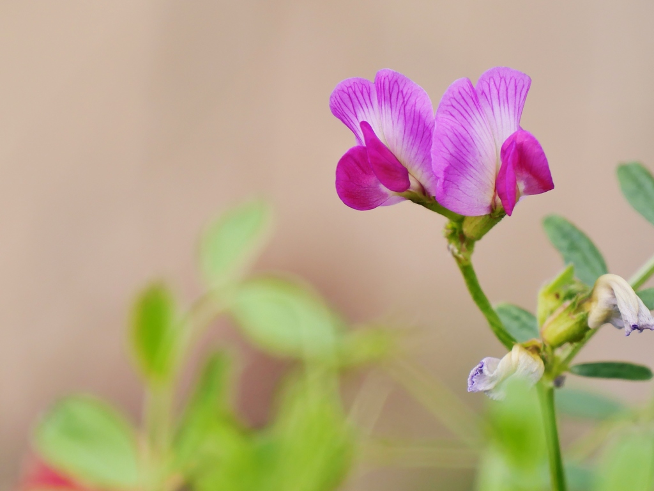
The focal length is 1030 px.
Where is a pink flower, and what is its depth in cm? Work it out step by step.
Location: (486, 146)
Opposite edges: (486, 71), (486, 214)
Size in the image = 214 - 71 = 143 px
Actual size: about 1.3 cm
Depth = focal length * actual size / size in the image = 1030 * 1.3 / 143 = 9.4 cm
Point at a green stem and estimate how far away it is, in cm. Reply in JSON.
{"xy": [484, 302], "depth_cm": 9.5}
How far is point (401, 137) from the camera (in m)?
0.10
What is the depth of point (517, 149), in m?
0.10
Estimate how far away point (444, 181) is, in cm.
9.5
